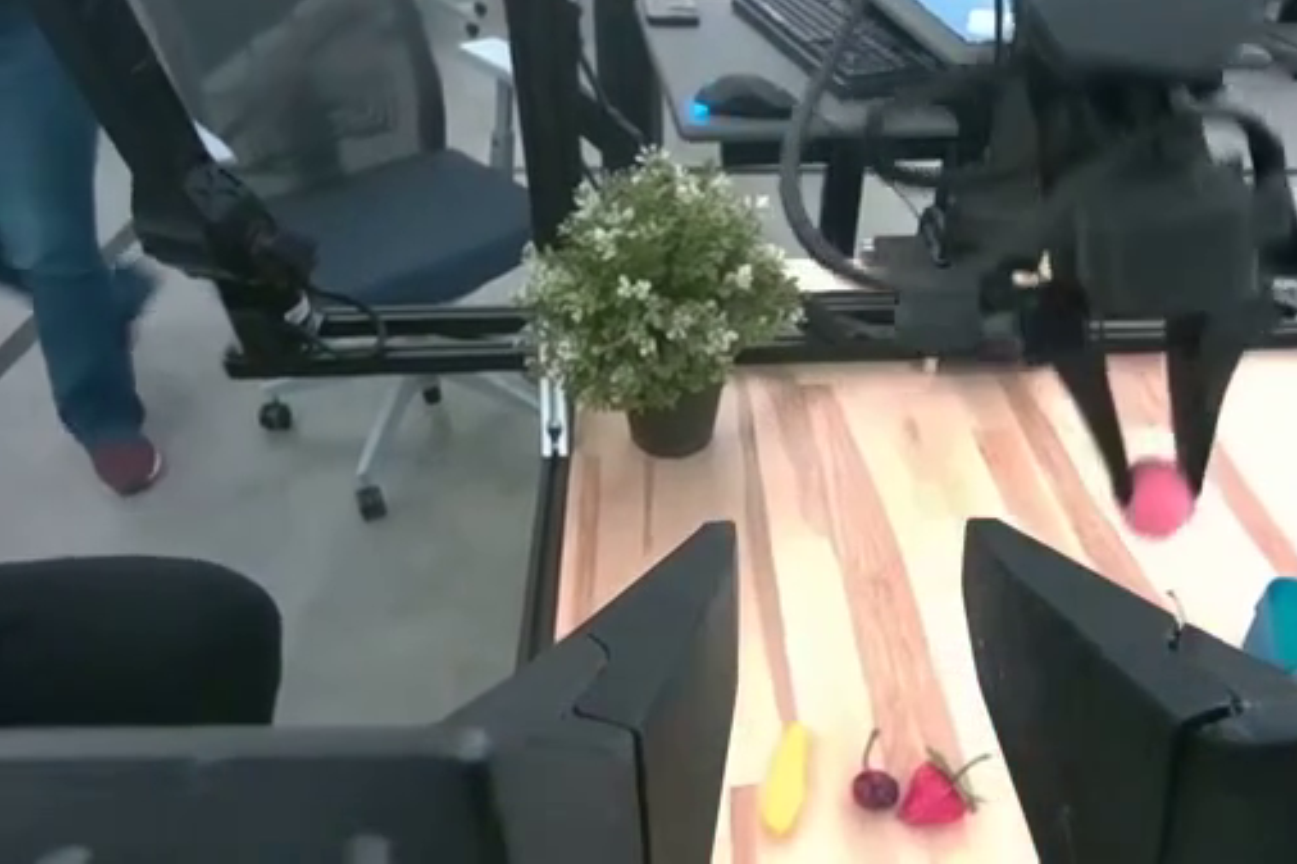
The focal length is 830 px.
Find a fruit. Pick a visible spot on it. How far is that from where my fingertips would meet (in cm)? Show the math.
Where the fingertips would meet: at (854, 550), depth ≈ 10.9 cm
Fruit: at (1152, 496), depth ≈ 32.9 cm
Ahead = object depth − fingertip depth = 32.9 − 10.9 = 22.0 cm
Right of the fingertips ≈ 14.0 cm
Down from the fingertips ≈ 1.6 cm
Distance = √(ahead² + right² + down²) = √(22.0² + 14.0² + 1.6²) = 26.1 cm
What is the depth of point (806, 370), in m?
0.74
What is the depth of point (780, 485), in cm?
62.5
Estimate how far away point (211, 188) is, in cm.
58.5
